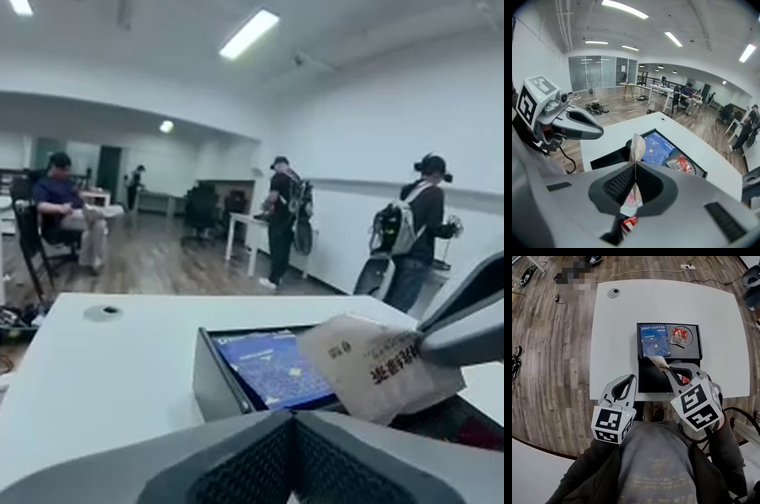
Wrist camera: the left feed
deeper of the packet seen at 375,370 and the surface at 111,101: the surface at 111,101
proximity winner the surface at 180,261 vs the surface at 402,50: the surface at 402,50
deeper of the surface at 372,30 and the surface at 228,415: the surface at 372,30
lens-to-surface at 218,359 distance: 0.23 m
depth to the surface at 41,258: 2.29 m
